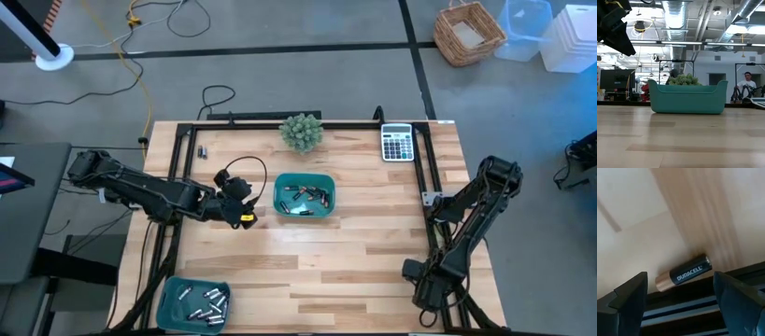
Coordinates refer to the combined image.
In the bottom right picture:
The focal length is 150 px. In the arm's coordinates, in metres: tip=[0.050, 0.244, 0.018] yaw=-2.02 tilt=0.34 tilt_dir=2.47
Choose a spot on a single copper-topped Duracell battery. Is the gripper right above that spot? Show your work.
Single copper-topped Duracell battery: pixel (683, 273)
Spot straight below the gripper: (681, 257)
Offset right in the picture ≈ 0.003 m
Offset up in the picture ≈ -0.009 m
Picture right, in the arm's axes = (cos(yaw), sin(yaw)) = (cos(-2.02), sin(-2.02)) = (-0.434, -0.901)
Picture up, in the arm's axes = (-sin(yaw), cos(yaw)) = (0.901, -0.434)
Move = offset right · picture right + offset up · picture up = 0.003 · (-0.434, -0.901) + (-0.009) · (0.901, -0.434) = (-0.009, 0.001) m
New position = tip + move = (0.050, 0.244) + (-0.009, 0.001) = (0.041, 0.245) m
Length of the move = √((-0.009)² + 0.001²) = 0.009 m
Lined up (within 0.02 m)? 0.009 < 0.02, so yes
